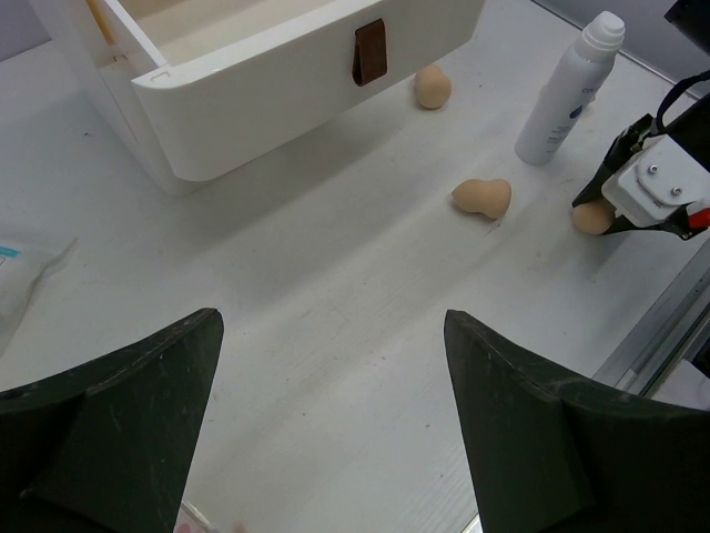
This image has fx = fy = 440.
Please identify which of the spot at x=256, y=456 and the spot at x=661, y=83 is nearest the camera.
The spot at x=256, y=456, by the look of it.

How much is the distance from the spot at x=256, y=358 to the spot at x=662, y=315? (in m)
It's about 0.379 m.

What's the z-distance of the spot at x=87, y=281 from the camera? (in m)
The camera is 0.399 m from the spot at x=87, y=281.

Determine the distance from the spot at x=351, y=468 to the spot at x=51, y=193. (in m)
~0.395 m

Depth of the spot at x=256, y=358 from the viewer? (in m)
Its depth is about 0.374 m.

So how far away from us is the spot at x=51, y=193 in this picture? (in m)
Its depth is about 0.439 m.

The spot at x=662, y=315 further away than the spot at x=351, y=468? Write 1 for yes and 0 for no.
1

